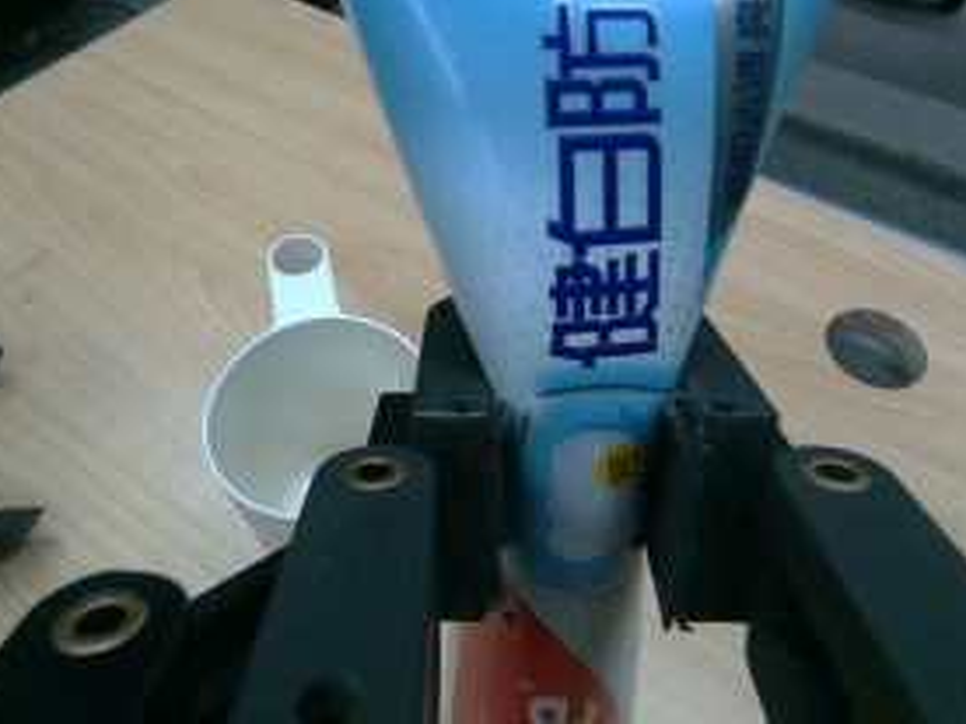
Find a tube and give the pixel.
(593, 148)
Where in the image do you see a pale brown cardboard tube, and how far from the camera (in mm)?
not visible
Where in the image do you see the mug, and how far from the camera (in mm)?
(299, 410), 296 millimetres
